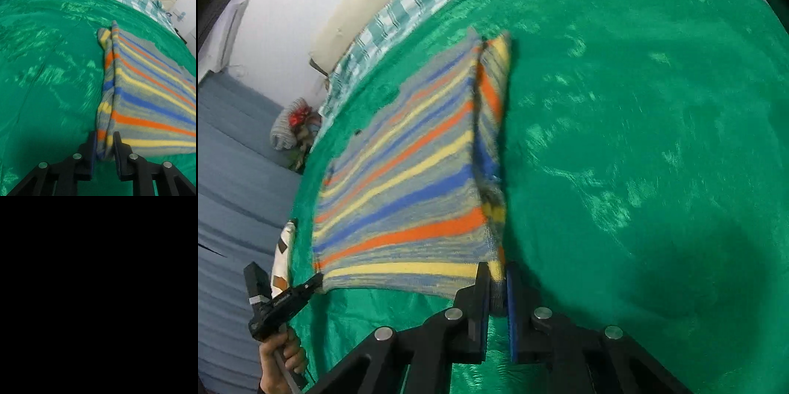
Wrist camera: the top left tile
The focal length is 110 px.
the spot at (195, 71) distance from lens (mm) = 390
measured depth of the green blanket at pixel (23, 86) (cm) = 10.5
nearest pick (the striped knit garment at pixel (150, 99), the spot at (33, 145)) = spot at (33, 145)
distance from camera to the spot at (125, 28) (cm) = 26.4
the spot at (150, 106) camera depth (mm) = 145
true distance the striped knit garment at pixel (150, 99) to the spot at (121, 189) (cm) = 12.8
